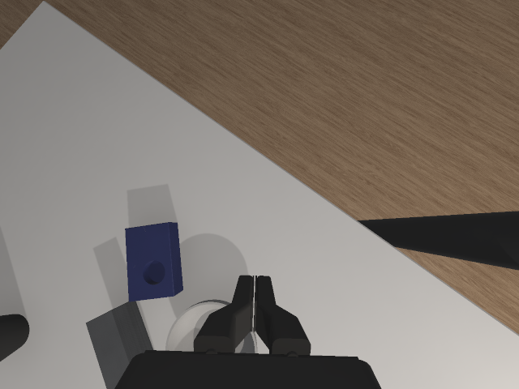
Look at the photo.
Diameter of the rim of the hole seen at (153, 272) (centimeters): 2.8
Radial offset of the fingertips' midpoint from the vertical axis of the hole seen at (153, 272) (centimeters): 13.0
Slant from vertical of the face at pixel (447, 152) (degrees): 90
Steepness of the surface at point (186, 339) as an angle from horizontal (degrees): 48
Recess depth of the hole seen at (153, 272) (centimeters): 1.2
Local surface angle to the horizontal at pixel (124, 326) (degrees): 90
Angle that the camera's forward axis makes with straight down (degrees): 9
